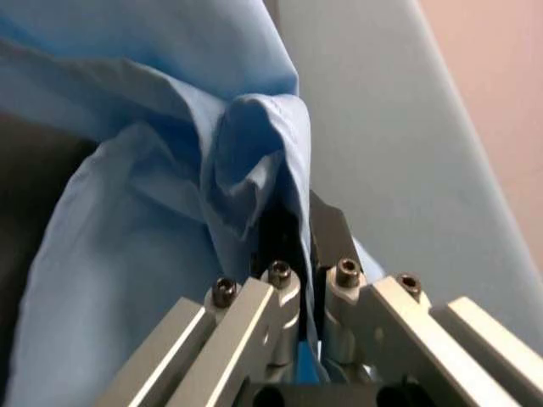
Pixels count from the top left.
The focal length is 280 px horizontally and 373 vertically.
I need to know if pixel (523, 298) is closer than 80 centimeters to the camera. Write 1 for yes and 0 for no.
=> 1
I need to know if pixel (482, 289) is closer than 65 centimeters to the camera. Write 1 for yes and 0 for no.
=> 1
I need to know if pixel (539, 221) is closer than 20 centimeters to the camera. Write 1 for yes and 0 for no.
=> 0
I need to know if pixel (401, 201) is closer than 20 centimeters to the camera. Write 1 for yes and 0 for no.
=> 0
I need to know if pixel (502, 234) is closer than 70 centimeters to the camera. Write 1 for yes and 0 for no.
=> 1
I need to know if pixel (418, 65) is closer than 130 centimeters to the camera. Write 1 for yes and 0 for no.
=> 1
